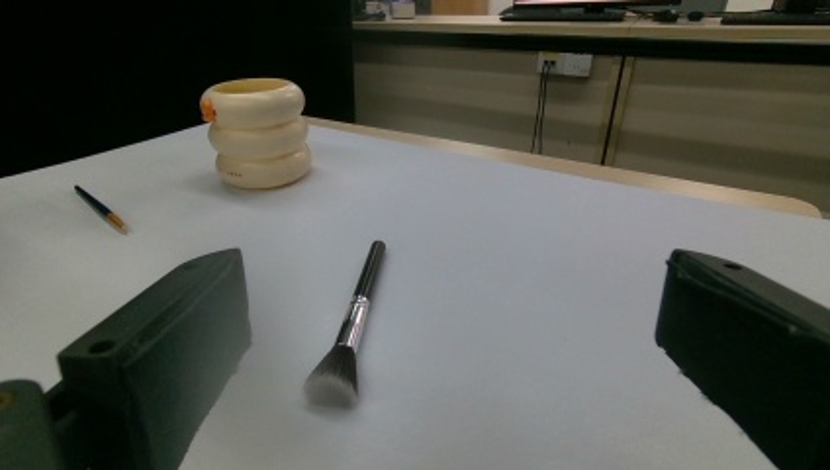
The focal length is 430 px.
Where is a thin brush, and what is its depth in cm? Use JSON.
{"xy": [100, 208], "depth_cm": 40.2}
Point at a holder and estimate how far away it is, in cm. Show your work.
Position in the image: (255, 134)
Edges: (211, 140), (308, 127)
Apparent span = √((308 - 211)² + (140 - 127)²) = 98 px
Real span ≈ 9.6 cm
Distance from the camera = focal length × real span / apparent span = 430 × 9.6 / 98 = 42.1 cm
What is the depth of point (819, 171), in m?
1.22
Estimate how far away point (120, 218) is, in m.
0.40
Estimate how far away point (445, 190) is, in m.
0.43
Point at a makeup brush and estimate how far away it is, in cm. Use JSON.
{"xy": [349, 326], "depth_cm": 25.1}
